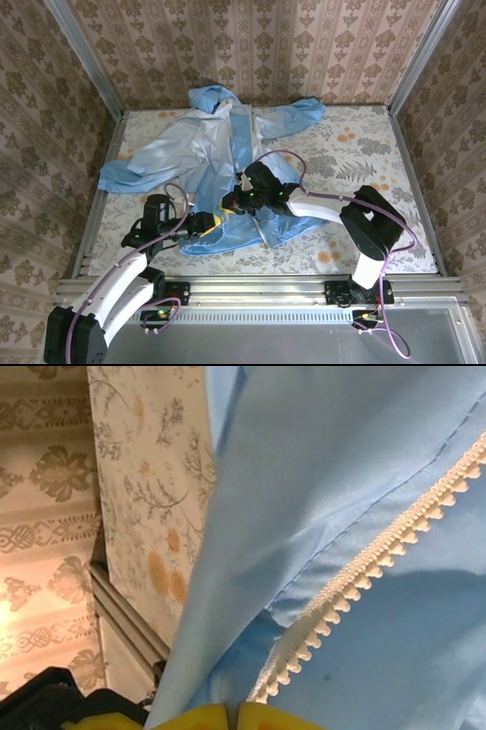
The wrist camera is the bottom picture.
(1) How much should the end effector move right or left, up or down, and forward or back to get to the zipper strip at (417, 518)? Reply in plain English.
Solution: The move is 42 mm right, 33 mm up and 30 mm forward.
